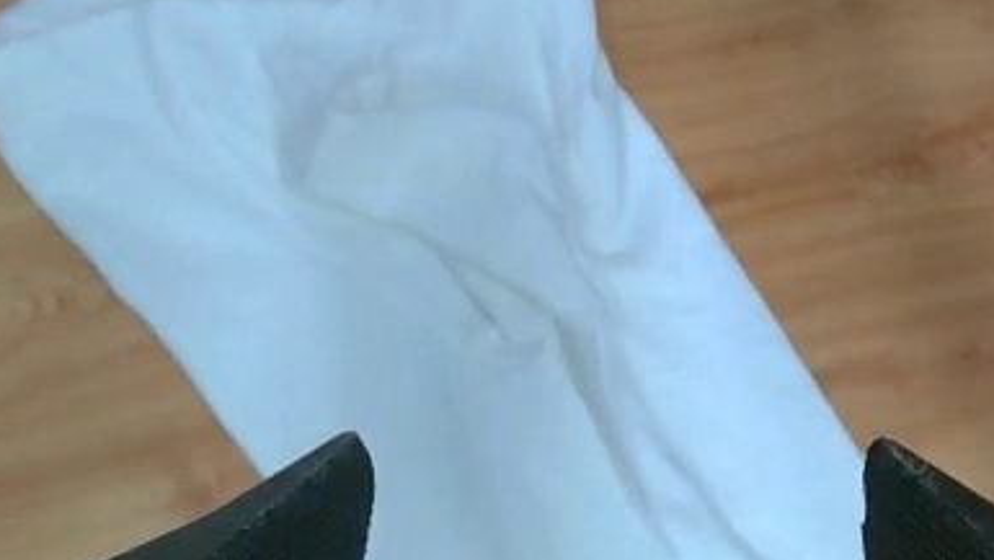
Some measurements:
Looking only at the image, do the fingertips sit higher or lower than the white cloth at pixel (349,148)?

lower

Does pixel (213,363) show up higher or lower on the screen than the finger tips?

higher

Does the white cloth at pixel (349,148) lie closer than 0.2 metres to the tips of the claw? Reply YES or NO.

NO

